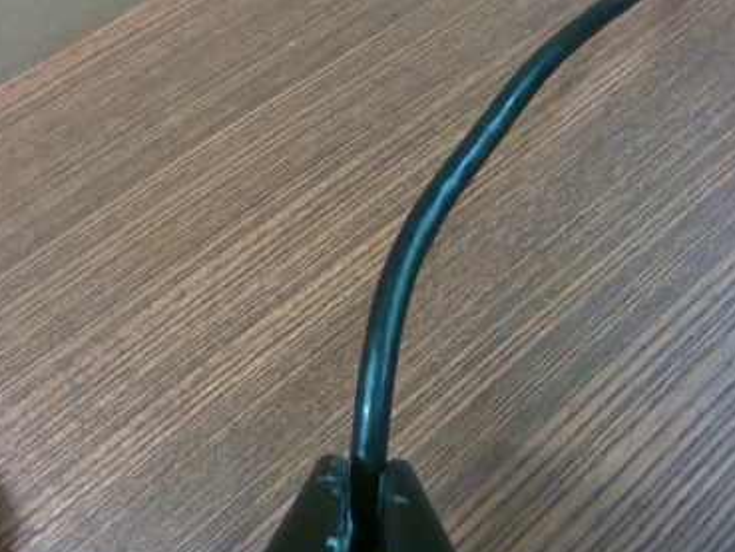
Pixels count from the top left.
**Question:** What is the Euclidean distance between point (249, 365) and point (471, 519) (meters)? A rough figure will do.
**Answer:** 0.06

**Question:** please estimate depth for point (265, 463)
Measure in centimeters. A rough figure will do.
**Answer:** 14

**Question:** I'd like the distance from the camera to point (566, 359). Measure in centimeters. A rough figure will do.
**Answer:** 14

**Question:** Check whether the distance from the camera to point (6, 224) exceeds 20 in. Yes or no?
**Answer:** No.

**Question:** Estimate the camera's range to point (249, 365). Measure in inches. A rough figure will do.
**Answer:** 6

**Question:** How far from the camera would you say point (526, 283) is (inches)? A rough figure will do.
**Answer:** 6

